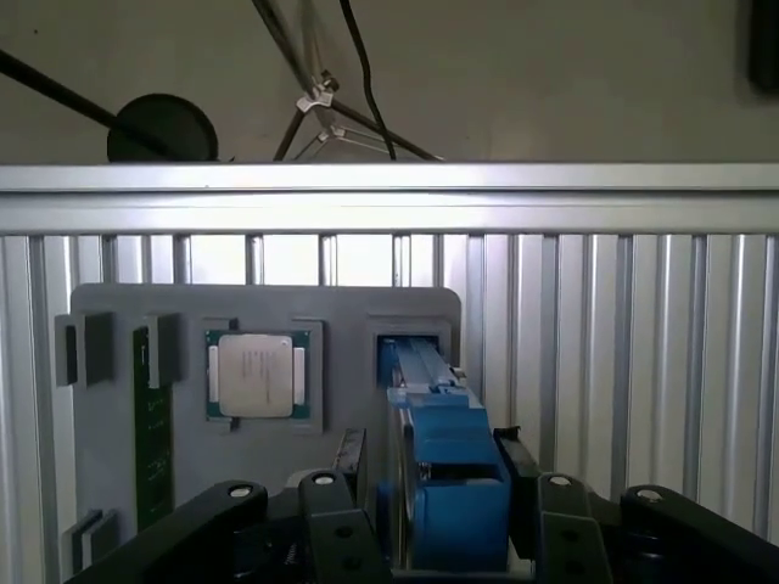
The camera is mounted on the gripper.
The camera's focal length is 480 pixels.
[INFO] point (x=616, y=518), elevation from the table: 6.2in
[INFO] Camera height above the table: 10.2in
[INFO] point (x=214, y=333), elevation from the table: 0.7in
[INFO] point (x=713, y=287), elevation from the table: 0.0in
